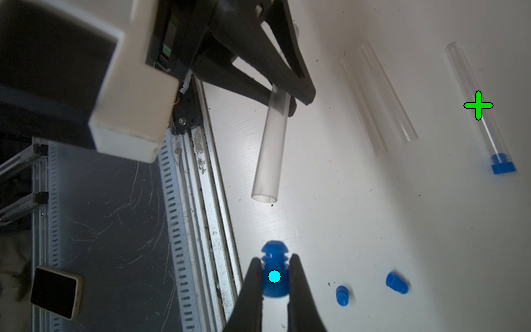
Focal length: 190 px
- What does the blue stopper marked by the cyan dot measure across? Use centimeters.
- About 1.2 centimetres
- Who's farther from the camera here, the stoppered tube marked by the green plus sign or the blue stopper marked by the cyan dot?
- The stoppered tube
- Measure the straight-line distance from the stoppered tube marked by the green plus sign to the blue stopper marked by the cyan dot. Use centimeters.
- About 30.9 centimetres
